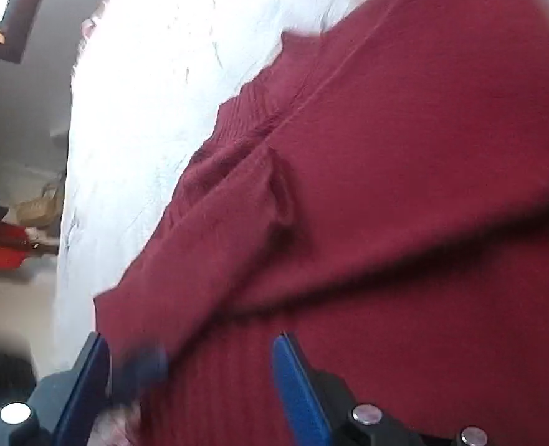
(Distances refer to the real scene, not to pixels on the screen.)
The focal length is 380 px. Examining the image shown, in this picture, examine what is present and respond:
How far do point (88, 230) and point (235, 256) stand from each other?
0.554 m

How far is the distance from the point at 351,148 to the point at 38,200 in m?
2.588

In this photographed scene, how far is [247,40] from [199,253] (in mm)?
229

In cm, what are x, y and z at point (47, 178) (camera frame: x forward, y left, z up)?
(247.0, 166.0, 35.9)

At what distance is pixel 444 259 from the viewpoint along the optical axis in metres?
0.171

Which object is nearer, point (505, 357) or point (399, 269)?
point (505, 357)

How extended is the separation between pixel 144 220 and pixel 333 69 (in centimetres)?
33.9

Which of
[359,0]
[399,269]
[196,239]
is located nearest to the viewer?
[399,269]

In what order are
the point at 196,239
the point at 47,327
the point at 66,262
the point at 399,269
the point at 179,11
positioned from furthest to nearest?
the point at 47,327 > the point at 66,262 > the point at 179,11 > the point at 196,239 > the point at 399,269

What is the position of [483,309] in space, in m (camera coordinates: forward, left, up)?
(0.152, -0.096, -0.036)

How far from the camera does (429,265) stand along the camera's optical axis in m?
0.177

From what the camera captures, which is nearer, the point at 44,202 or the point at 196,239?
the point at 196,239

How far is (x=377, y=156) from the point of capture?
20.4cm

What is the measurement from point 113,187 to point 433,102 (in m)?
0.596

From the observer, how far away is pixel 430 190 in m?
0.175

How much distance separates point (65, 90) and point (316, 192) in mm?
2499

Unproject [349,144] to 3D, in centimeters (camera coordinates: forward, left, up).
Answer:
(22.1, -4.5, 4.6)

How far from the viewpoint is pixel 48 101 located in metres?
2.167

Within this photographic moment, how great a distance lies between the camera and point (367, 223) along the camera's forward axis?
20.1cm

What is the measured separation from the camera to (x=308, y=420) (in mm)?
84

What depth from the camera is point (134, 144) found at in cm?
61.5

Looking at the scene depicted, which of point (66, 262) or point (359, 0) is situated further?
point (66, 262)

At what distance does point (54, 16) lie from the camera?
5.321ft
